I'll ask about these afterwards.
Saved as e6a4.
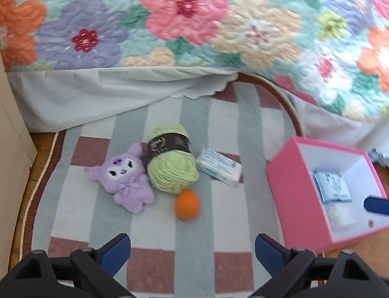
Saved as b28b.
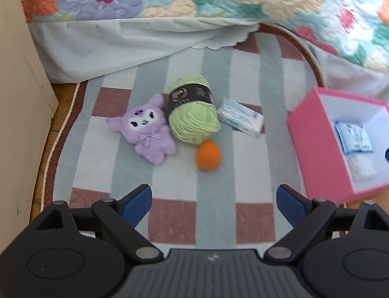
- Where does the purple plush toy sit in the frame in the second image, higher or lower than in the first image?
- higher
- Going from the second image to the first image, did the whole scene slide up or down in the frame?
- down
